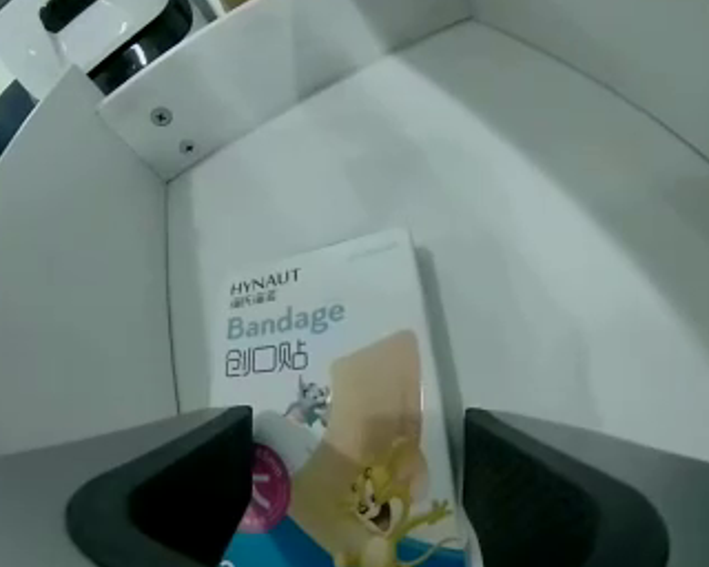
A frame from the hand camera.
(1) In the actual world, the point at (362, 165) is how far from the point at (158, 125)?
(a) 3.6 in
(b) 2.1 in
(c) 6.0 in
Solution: c
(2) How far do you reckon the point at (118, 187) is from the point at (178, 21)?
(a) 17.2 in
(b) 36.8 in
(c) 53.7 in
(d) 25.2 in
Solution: b
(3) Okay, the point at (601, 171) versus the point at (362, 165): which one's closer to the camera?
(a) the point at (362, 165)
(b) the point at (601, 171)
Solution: b
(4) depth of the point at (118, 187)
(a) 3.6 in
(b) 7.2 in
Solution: b
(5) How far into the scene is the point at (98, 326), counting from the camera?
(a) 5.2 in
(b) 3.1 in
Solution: a
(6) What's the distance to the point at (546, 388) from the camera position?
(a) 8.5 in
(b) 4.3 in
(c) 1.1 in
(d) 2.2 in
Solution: b
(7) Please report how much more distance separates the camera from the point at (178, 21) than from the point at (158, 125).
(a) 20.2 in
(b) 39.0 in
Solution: a
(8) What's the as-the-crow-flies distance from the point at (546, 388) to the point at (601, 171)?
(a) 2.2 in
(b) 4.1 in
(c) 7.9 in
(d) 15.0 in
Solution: b
